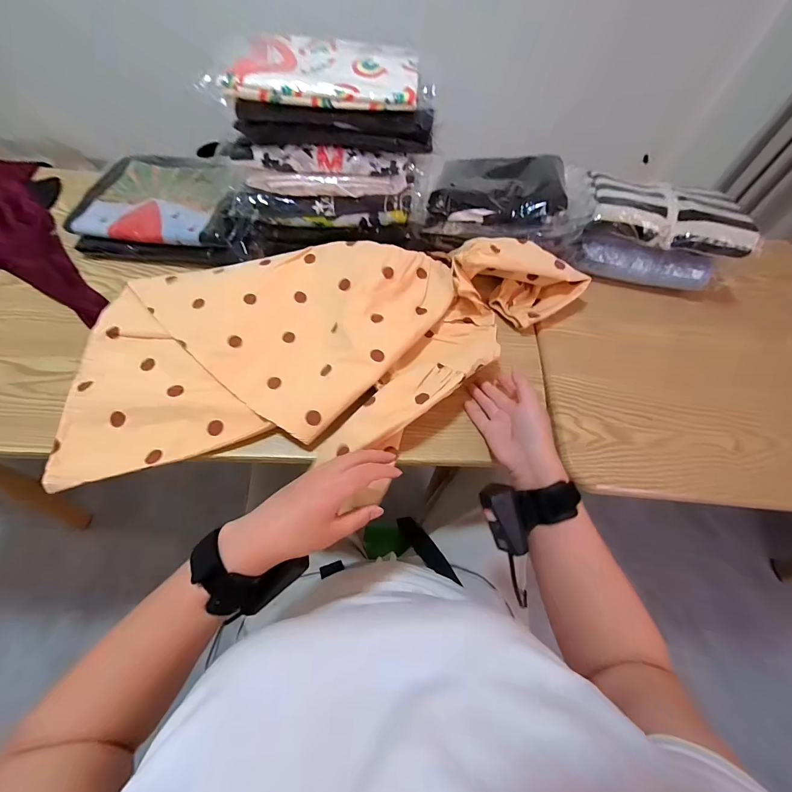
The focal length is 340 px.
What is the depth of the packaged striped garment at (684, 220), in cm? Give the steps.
Endpoints: (593, 204), (759, 232)
True size ≈ 27.2 cm
Size in the image = √((759 - 593)² + (232 - 204)²) = 168 px
Depth = focal length · true size / size in the image = 340 · 27.2 / 168 = 55.0 cm
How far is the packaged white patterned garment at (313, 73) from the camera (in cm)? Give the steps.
Endpoints: (205, 74), (424, 93)
True size ≈ 28.7 cm
Size in the image = √((424 - 205)² + (93 - 74)²) = 220 px
Depth = focal length · true size / size in the image = 340 · 28.7 / 220 = 44.4 cm
